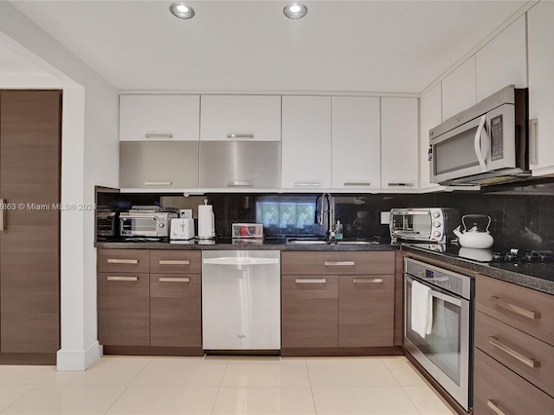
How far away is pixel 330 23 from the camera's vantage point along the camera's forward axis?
184 cm

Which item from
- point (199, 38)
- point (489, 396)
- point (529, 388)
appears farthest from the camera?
point (199, 38)

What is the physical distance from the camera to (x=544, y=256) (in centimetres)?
181

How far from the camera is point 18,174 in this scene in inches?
96.3

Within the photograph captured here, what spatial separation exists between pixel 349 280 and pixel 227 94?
1936 millimetres

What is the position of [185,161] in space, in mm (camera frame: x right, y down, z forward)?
(-823, -420, 2885)

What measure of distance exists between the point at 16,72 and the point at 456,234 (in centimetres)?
346

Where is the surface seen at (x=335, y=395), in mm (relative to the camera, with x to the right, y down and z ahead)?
(379, 1220, 2047)

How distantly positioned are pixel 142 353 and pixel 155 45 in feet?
7.71

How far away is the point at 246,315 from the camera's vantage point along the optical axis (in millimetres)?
2549

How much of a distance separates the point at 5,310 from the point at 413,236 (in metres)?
3.26

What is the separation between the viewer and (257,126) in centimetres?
286

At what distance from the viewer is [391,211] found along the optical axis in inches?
114

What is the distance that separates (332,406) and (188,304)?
1.30 m

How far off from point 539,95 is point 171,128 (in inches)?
104

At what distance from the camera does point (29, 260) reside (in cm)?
245

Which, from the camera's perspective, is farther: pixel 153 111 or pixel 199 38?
pixel 153 111

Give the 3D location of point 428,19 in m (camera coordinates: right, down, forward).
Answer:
(0.87, -1.08, 1.79)

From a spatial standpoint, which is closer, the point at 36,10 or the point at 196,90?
the point at 36,10

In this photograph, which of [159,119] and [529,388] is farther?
[159,119]

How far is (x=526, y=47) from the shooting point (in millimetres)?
1611

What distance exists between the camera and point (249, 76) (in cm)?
257

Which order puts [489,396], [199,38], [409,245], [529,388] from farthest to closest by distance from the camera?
[409,245]
[199,38]
[489,396]
[529,388]
